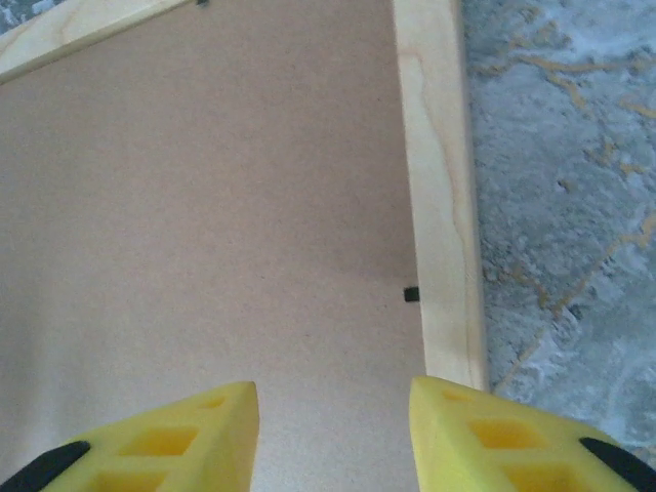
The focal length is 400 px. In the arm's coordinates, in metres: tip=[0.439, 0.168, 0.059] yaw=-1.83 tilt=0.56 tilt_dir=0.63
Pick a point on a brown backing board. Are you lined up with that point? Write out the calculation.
Brown backing board: pixel (206, 224)
Spot straight below the gripper: (389, 343)
Gap right in the image ≈ -0.073 m
Gap up in the image ≈ 0.038 m
Image right, in the arm's axes = (cos(yaw), sin(yaw)) = (cos(-1.83), sin(-1.83)) = (-0.256, -0.967)
Image up, in the arm's axes = (-sin(yaw), cos(yaw)) = (0.967, -0.256)
Move = gap right × image right + gap up × image up = -0.073 × (-0.256, -0.967) + 0.038 × (0.967, -0.256) = (0.055, 0.061) m
Target = tip + move = (0.439, 0.168) + (0.055, 0.061) = (0.494, 0.229) m
Distance to move = √(0.055² + 0.061²) = 0.082 m
Lined up (within 0.02 m)? 0.082 ≥ 0.02, so no
